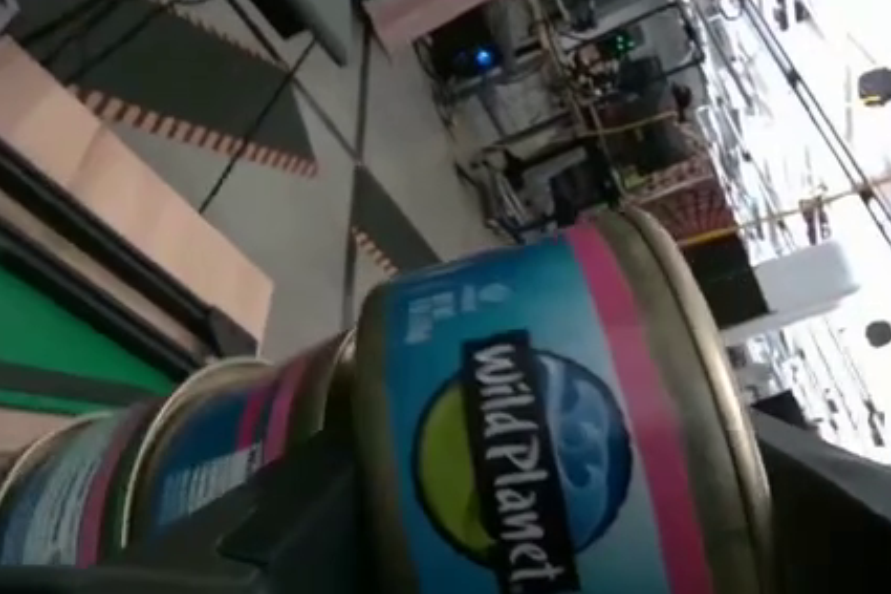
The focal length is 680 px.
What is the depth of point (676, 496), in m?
0.080
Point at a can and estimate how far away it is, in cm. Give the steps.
Location: (567, 492)
Edge pixels: (362, 476), (753, 440)
Span in the image = √((753 - 362)² + (476 - 440)²) = 393 px
Physical span ≈ 4.8 cm
Depth = focal length · physical span / span in the image = 680 · 4.8 / 393 = 8.3 cm
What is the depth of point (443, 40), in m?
3.971
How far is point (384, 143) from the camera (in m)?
3.326
